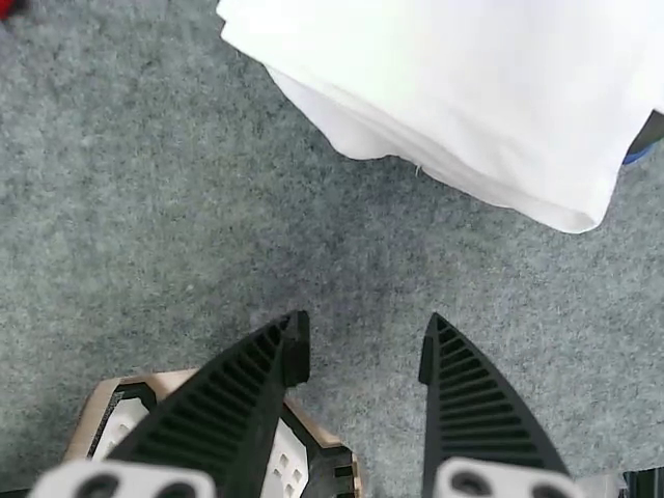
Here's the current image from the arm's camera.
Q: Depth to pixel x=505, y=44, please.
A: 148 millimetres
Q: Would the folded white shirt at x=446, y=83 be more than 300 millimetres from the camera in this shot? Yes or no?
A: No
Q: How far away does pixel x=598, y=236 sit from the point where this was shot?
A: 240 millimetres
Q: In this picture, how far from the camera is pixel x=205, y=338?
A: 228 millimetres
